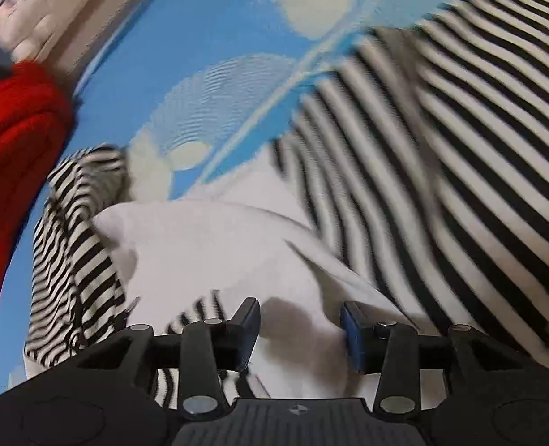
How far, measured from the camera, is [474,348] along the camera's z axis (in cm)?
7.5

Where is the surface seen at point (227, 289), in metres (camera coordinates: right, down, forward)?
(-0.029, 0.040, 0.201)

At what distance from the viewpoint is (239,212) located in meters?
0.214

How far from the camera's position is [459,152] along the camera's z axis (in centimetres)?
15.0

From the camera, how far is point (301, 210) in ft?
0.637

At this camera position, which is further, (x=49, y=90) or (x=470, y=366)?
(x=49, y=90)

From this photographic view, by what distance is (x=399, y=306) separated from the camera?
0.148 m

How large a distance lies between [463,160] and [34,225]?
0.732m

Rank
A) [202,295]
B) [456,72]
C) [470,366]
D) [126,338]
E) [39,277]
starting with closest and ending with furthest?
[470,366]
[126,338]
[456,72]
[202,295]
[39,277]

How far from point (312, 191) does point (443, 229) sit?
0.078m

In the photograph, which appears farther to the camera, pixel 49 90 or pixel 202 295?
pixel 49 90

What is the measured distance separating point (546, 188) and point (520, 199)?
16 millimetres

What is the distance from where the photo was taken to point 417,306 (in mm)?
143

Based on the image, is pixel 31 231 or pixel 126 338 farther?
pixel 31 231

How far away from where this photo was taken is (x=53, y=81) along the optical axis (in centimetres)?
63.2

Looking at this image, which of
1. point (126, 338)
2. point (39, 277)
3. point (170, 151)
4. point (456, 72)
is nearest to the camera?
point (126, 338)

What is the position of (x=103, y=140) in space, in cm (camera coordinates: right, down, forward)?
(-26.5, -12.6, 45.9)

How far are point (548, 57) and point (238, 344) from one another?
8.99 inches

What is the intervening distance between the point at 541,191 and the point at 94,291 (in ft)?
1.100

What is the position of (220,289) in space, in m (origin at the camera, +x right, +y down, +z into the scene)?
(-0.034, 0.041, 0.205)

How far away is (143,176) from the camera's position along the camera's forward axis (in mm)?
343

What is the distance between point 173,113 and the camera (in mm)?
350

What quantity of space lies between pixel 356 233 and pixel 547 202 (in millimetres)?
100
